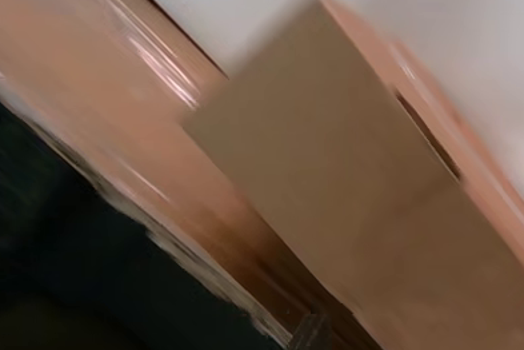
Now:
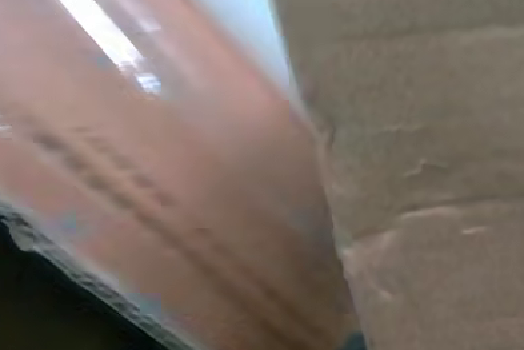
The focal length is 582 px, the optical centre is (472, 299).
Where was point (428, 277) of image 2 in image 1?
[500, 339]
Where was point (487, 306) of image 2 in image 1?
out of view
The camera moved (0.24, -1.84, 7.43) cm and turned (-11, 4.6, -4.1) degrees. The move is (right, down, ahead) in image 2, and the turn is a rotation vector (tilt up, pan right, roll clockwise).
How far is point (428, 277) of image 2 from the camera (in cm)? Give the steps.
Match in image 1: (500, 339)
Lens distortion: small
With the camera's turn undone = (500, 339) rotated by (11, -4.6, 4.1) degrees = (454, 227)
Disparity in y = 227 - 277 = -50 px
Pixels from centre = 227 - 299 = -72 px
Depth = (focal length × move down - pixels from centre × move ahead) / disparity = (582 × (-1.84) - (-72) × 7.43) / (-50) = (-1070.88 - (-534.96)) / (-50) = -535.92 / (-50) = 10.7 cm
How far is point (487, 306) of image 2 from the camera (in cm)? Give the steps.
Match in image 1: out of view, so can't triangulate
Depth ≈ 11.2 cm
